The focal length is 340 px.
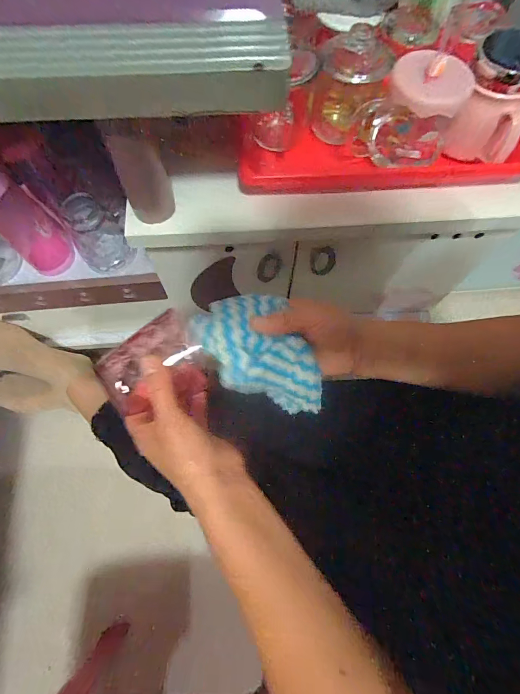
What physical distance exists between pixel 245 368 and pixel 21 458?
60.7 centimetres

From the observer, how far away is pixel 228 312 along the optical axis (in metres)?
0.306

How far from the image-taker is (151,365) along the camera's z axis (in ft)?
0.910

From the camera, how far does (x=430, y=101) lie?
0.378 meters

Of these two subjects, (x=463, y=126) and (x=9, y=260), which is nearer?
(x=463, y=126)

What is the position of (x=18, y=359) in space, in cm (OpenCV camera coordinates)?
(-45.4, 2.3, 64.7)

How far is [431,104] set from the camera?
15.00 inches

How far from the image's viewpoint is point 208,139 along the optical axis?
0.419 meters

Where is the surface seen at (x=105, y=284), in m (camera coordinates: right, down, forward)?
(-0.248, -0.100, 0.555)

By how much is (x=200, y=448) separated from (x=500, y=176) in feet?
1.530

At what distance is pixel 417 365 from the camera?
35.4 centimetres

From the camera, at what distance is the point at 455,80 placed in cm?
36.7

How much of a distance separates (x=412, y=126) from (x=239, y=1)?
34.7cm

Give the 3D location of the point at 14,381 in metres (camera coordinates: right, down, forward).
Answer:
(-0.460, 0.065, 0.645)

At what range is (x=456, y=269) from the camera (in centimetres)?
62.9

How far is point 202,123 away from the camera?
0.406m

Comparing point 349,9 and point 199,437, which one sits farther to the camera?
point 349,9

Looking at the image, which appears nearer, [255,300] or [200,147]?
[255,300]

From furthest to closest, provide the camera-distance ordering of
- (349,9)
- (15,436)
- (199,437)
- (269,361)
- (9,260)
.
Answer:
(15,436)
(9,260)
(349,9)
(269,361)
(199,437)

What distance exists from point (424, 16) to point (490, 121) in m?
0.216

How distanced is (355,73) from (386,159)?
101 mm

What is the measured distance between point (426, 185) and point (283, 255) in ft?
0.680

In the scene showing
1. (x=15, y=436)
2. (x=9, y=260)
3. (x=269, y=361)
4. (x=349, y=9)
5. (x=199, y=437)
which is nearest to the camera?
(x=199, y=437)
